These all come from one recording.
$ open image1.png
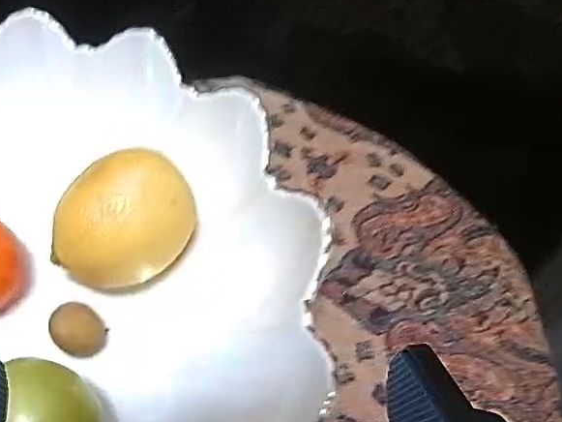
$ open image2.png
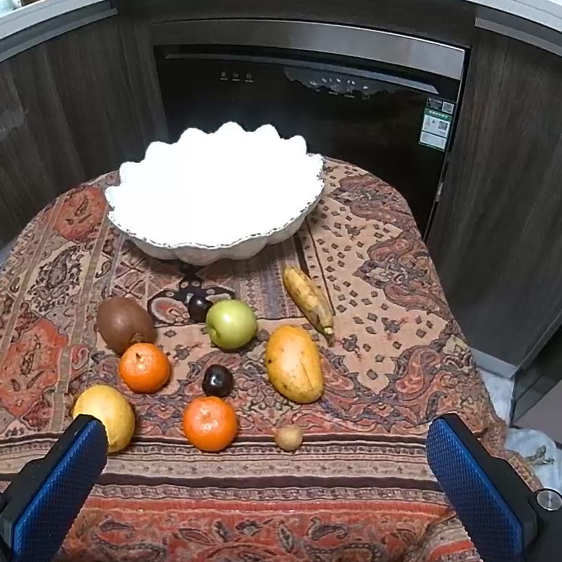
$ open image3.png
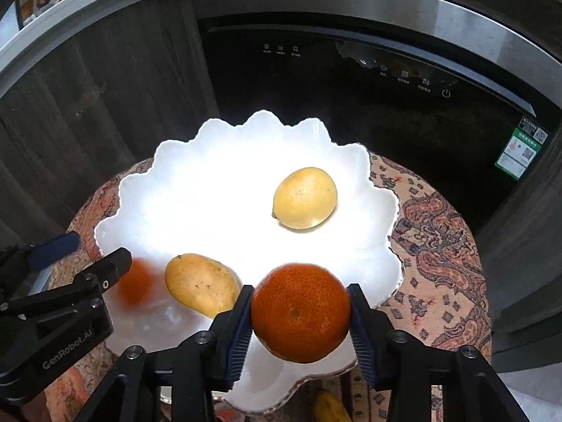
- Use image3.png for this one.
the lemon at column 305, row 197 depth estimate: 20.9 centimetres
